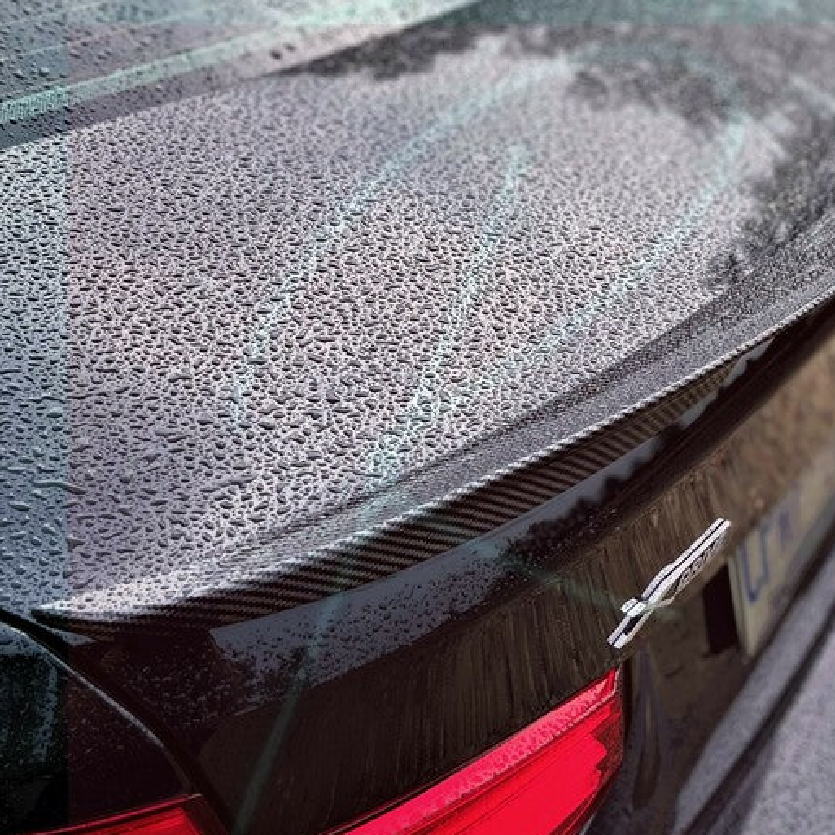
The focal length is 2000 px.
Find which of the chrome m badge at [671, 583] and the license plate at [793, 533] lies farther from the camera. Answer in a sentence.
Ranking the chrome m badge at [671, 583] and the license plate at [793, 533] by depth, the farther comes out as the license plate.

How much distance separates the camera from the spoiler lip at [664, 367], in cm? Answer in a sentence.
From where the picture was taken, the spoiler lip at [664, 367] is about 132cm away.

